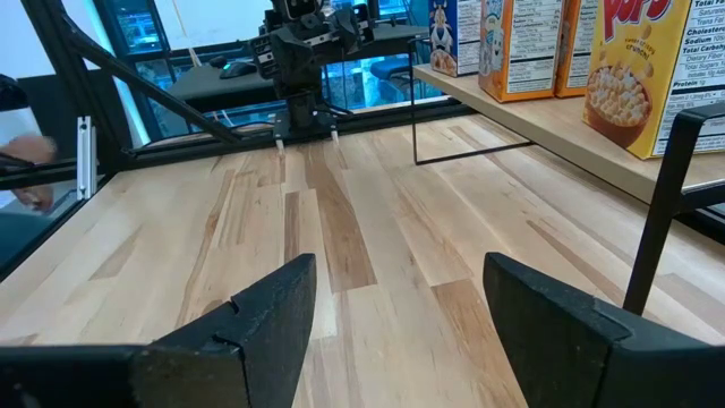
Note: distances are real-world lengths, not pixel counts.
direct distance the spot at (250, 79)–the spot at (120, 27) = 119 in
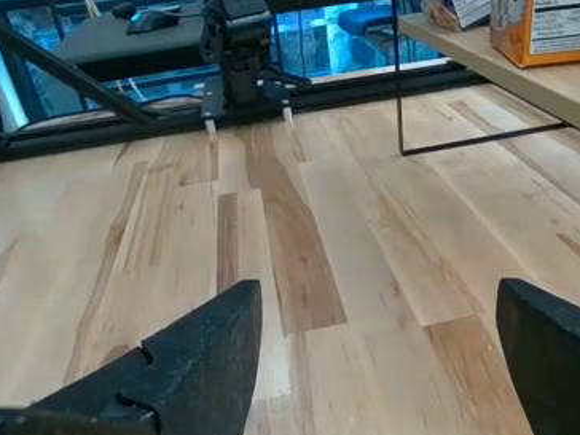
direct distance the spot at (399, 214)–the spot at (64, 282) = 11 in
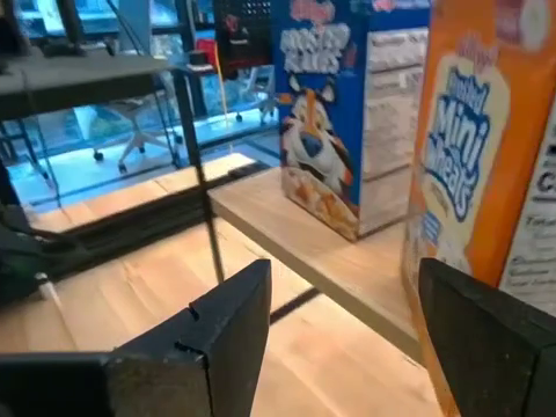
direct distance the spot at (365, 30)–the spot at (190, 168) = 22 in
